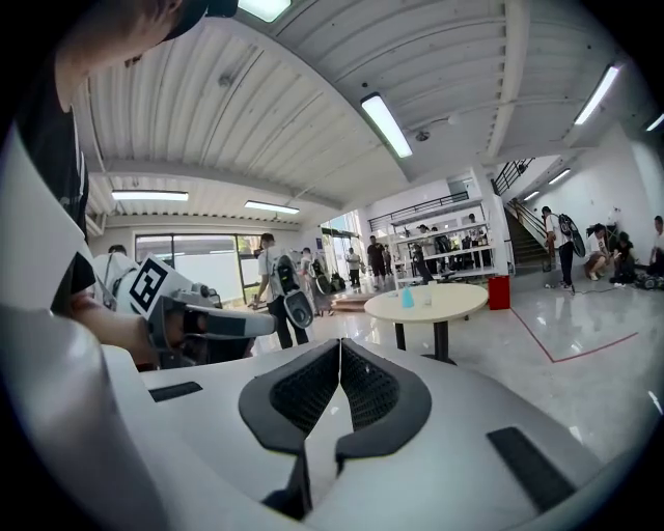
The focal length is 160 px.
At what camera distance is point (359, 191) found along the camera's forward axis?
12.101 ft

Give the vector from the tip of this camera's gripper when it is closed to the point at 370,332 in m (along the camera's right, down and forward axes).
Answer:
(0.545, 1.085, 2.398)

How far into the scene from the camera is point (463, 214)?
20.516ft

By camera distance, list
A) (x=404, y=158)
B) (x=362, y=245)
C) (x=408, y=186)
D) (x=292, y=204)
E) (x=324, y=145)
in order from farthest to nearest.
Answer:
(x=362, y=245), (x=292, y=204), (x=408, y=186), (x=404, y=158), (x=324, y=145)

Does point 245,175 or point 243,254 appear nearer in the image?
point 245,175

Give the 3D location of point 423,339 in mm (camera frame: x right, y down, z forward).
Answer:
(1118, 986, 1814)

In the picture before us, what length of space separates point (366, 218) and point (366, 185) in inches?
124.09

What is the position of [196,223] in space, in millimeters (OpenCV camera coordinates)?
(-3433, -1005, 2950)

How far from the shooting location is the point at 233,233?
3957 millimetres

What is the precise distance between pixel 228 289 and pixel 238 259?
0.884m

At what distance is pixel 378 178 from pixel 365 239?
10.627 ft

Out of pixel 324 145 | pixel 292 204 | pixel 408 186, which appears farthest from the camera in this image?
pixel 292 204

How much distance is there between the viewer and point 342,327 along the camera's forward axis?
2990mm

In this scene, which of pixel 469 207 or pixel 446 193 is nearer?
pixel 469 207

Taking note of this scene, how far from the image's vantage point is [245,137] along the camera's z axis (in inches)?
58.15

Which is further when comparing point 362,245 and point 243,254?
point 362,245

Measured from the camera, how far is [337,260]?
5.935 meters

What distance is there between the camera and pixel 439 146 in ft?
6.998

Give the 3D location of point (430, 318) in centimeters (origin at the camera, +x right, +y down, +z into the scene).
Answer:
(49.6, 29.4, 76.2)

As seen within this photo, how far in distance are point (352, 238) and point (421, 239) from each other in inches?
134.68

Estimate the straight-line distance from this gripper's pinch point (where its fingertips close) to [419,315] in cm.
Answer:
91.2

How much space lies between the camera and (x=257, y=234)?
4.541 meters

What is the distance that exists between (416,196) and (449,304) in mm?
8376

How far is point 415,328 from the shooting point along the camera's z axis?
7.250 feet

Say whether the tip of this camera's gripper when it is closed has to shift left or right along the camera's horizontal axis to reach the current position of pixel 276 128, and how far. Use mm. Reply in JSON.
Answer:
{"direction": "left", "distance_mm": 759}

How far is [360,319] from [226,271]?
12.304ft

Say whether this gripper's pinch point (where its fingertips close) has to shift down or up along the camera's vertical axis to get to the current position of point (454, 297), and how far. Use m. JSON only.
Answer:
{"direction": "down", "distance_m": 0.186}
